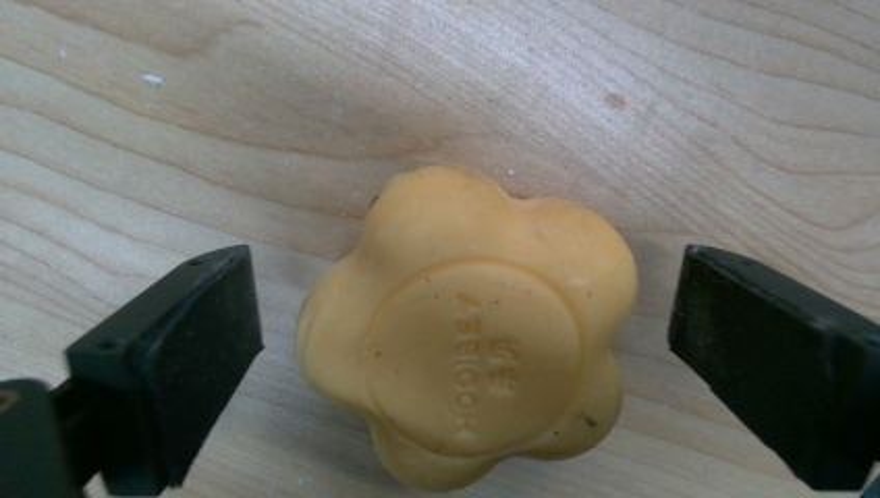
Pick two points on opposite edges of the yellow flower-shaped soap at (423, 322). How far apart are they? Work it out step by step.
Physical size: about 5.9 cm
Opposite edges: (317, 288), (619, 386)
Size in pixels = sqrt((619 - 317)^2 + (386 - 288)^2) = 318 px
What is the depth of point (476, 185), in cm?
7.7
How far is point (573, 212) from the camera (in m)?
0.080
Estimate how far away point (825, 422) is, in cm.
6.3
